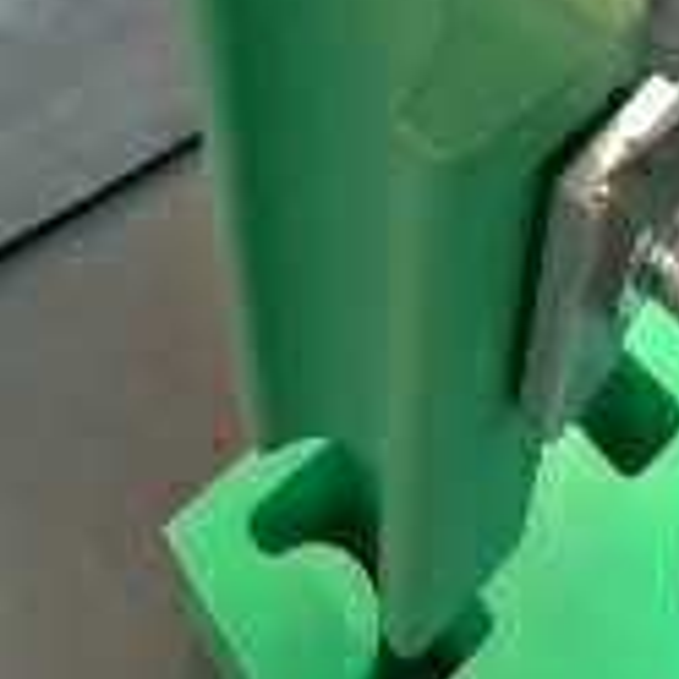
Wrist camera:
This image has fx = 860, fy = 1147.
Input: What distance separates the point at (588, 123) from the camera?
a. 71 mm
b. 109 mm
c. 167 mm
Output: b
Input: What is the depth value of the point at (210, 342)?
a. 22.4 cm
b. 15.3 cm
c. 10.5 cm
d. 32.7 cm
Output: d
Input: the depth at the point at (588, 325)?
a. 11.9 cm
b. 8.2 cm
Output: a
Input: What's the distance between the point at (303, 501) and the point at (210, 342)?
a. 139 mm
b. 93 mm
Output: b
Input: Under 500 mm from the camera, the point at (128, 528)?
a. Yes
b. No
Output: a
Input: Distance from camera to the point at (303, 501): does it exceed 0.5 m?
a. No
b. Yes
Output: a
